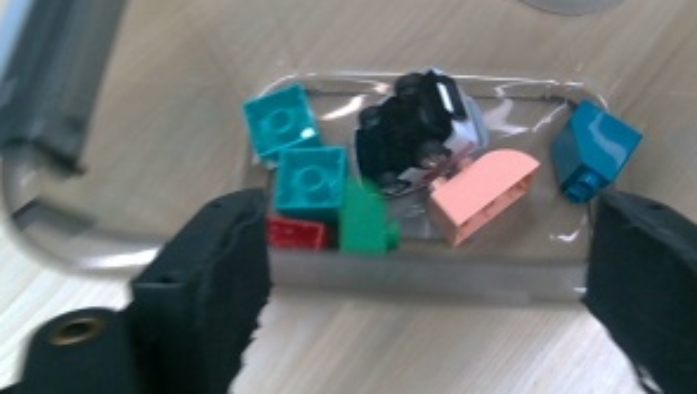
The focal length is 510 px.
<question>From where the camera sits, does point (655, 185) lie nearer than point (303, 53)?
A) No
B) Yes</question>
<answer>B</answer>
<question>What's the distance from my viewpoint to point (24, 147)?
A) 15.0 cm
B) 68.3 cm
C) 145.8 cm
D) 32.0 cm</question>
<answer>A</answer>
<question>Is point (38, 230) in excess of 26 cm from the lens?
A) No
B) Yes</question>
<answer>A</answer>
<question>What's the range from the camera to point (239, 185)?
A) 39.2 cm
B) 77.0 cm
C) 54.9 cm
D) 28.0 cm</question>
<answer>D</answer>
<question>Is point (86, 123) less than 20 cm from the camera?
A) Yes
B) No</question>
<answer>A</answer>
